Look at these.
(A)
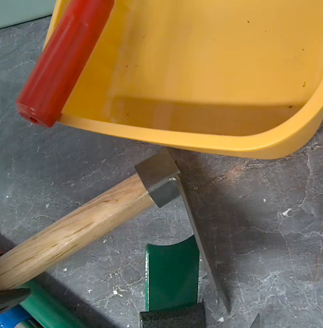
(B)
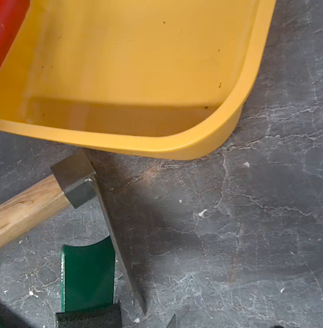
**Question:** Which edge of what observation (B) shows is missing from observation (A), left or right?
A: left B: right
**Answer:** B

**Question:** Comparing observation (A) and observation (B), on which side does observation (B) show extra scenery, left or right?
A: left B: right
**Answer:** B

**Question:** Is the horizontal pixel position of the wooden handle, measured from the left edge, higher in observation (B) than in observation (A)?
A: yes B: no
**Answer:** B

